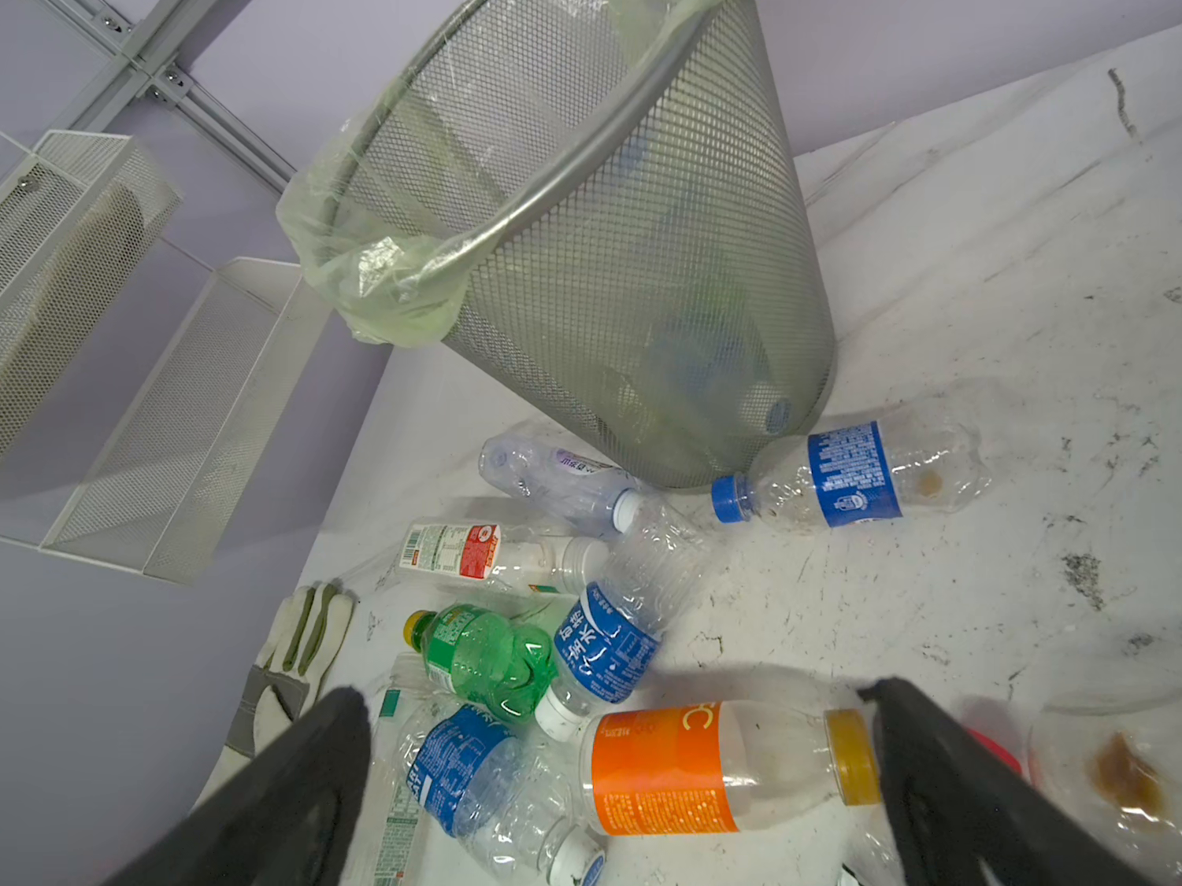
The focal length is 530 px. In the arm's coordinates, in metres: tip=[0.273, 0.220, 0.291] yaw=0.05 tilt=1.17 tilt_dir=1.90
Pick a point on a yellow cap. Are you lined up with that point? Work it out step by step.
Yellow cap: at (854, 758)
Spot straight below the gripper: (892, 772)
Gap right in the picture: about -0.010 m
Gap up in the picture: about 0.004 m
Picture right, in the arm's axes = (cos(yaw), sin(yaw)) = (cos(0.05), sin(0.05)) = (0.999, 0.050)
Picture up, in the arm's axes = (-sin(yaw), cos(yaw)) = (-0.050, 0.999)
Move = gap right * picture right + gap up * picture up = -0.010 * (0.999, 0.050) + 0.004 * (-0.050, 0.999) = (-0.010, 0.003) m
Goal = tip + move = (0.273, 0.220) + (-0.010, 0.003) = (0.263, 0.223) m
Distance to move = sqrt((-0.010)^2 + 0.003^2) = 0.010 m
Lined up (within 0.02 m)? 0.010 < 0.02, so yes
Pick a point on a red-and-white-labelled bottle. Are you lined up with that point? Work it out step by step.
Red-and-white-labelled bottle: at (471, 553)
Spot straight below the gripper: (892, 772)
Gap right in the picture: about -0.269 m
Gap up in the picture: about 0.150 m
Picture right, in the arm's axes = (cos(yaw), sin(yaw)) = (cos(0.05), sin(0.05)) = (0.999, 0.050)
Picture up, in the arm's axes = (-sin(yaw), cos(yaw)) = (-0.050, 0.999)
Move = gap right * picture right + gap up * picture up = -0.269 * (0.999, 0.050) + 0.150 * (-0.050, 0.999) = (-0.276, 0.136) m
Goal = tip + move = (0.273, 0.220) + (-0.276, 0.136) = (-0.003, 0.356) m
Distance to move = sqrt((-0.276)^2 + 0.136^2) = 0.308 m
Lined up (within 0.02 m)? 0.308 >= 0.02, so no
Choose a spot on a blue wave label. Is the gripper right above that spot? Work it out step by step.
Blue wave label: at (611, 636)
Spot straight below the gripper: (892, 772)
Gap right in the picture: about -0.137 m
Gap up in the picture: about 0.072 m
Picture right, in the arm's axes = (cos(yaw), sin(yaw)) = (cos(0.05), sin(0.05)) = (0.999, 0.050)
Picture up, in the arm's axes = (-sin(yaw), cos(yaw)) = (-0.050, 0.999)
Move = gap right * picture right + gap up * picture up = -0.137 * (0.999, 0.050) + 0.072 * (-0.050, 0.999) = (-0.140, 0.065) m
Goal = tip + move = (0.273, 0.220) + (-0.140, 0.065) = (0.133, 0.285) m
Distance to move = sqrt((-0.140)^2 + 0.065^2) = 0.154 m
Lined up (within 0.02 m)? 0.154 >= 0.02, so no
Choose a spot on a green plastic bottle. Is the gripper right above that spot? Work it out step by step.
Green plastic bottle: at (489, 655)
Spot straight below the gripper: (892, 772)
Gap right in the picture: about -0.246 m
Gap up in the picture: about 0.074 m
Picture right, in the arm's axes = (cos(yaw), sin(yaw)) = (cos(0.05), sin(0.05)) = (0.999, 0.050)
Picture up, in the arm's axes = (-sin(yaw), cos(yaw)) = (-0.050, 0.999)
Move = gap right * picture right + gap up * picture up = -0.246 * (0.999, 0.050) + 0.074 * (-0.050, 0.999) = (-0.249, 0.062) m
Goal = tip + move = (0.273, 0.220) + (-0.249, 0.062) = (0.024, 0.282) m
Distance to move = sqrt((-0.249)^2 + 0.062^2) = 0.257 m
Lined up (within 0.02 m)? 0.257 >= 0.02, so no
